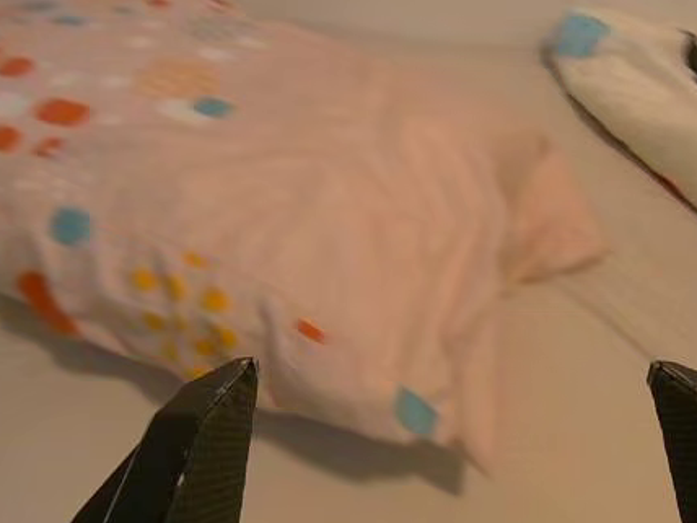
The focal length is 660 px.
Could you check which is nearer to the camera, the spot at pixel [214, 408] or the spot at pixel [295, 243]? The spot at pixel [214, 408].
Give me the range from the camera to the pillow at [209, 189]. In inches, please. 16.2 inches.
Give the depth of the spot at pixel [562, 2] relative to the camera. In inches, please. 37.2 inches.
What distance separates the spot at pixel [386, 517] from the camera? In inches, please. 16.6 inches.
Give the depth of the spot at pixel [74, 105] relative to the camera. In inches, please. 18.3 inches.
